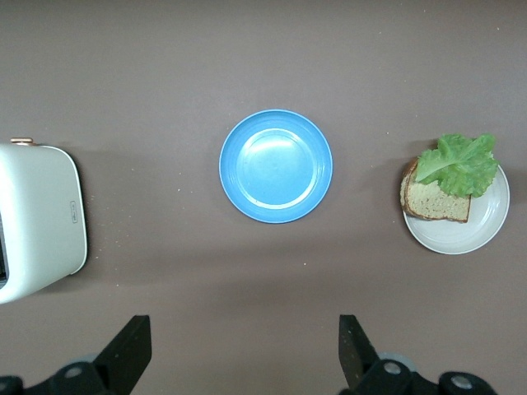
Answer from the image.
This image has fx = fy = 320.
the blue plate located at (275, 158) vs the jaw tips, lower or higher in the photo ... Higher.
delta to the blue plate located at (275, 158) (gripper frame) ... Right 1 in; up 4 in; forward 17 in.
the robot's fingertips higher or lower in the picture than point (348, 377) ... Higher.
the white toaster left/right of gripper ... Left.
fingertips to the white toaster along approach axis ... 12 in.
